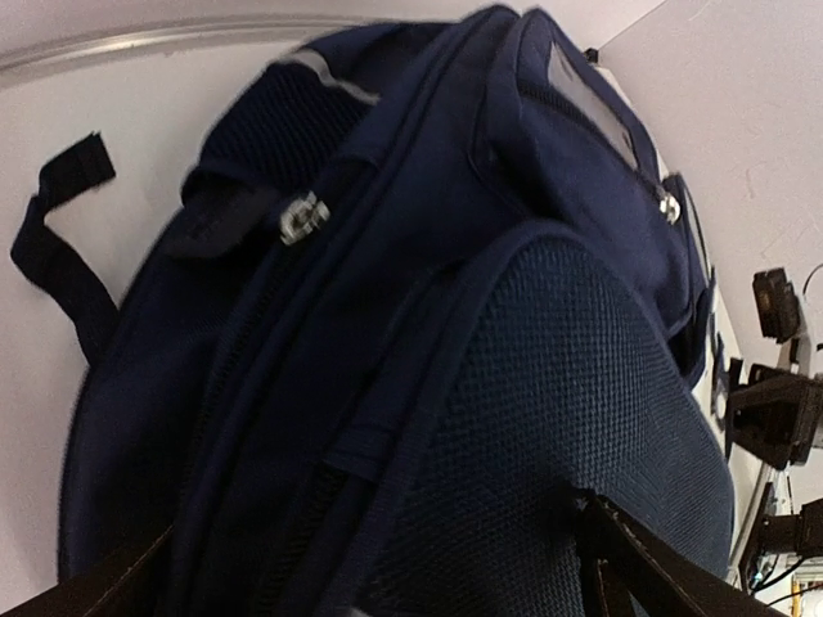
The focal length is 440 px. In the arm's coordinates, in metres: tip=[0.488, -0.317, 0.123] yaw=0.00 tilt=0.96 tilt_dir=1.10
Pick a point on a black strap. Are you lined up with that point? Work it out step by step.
Black strap: at (44, 257)
Spot straight below the gripper: (402, 522)
Gap right in the picture ≈ -0.121 m
Gap up in the picture ≈ 0.088 m
Picture right, in the arm's axes = (cos(yaw), sin(yaw)) = (cos(0.00), sin(0.00)) = (1.000, 0.000)
Picture up, in the arm's axes = (-sin(yaw), cos(yaw)) = (0.000, 1.000)
Move = gap right × picture right + gap up × picture up = -0.121 × (1.000, 0.000) + 0.088 × (0.000, 1.000) = (-0.121, 0.088) m
Target = tip + move = (0.488, -0.317) + (-0.121, 0.088) = (0.367, -0.229) m
Length of the move = √((-0.121)² + 0.088²) = 0.150 m
Lined up (within 0.02 m)? 0.150 ≥ 0.02, so no
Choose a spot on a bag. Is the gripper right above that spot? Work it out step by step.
Bag: at (409, 311)
Spot straight below the gripper: (402, 522)
Gap right in the picture ≈ -0.010 m
Gap up in the picture ≈ 0.044 m
Picture right, in the arm's axes = (cos(yaw), sin(yaw)) = (cos(0.00), sin(0.00)) = (1.000, 0.000)
Picture up, in the arm's axes = (-sin(yaw), cos(yaw)) = (0.000, 1.000)
Move = gap right × picture right + gap up × picture up = -0.010 × (1.000, 0.000) + 0.044 × (0.000, 1.000) = (-0.010, 0.044) m
Target = tip + move = (0.488, -0.317) + (-0.010, 0.044) = (0.478, -0.273) m
Length of the move = √((-0.010)² + 0.044²) = 0.045 m
Lined up (within 0.02 m)? 0.045 ≥ 0.02, so no
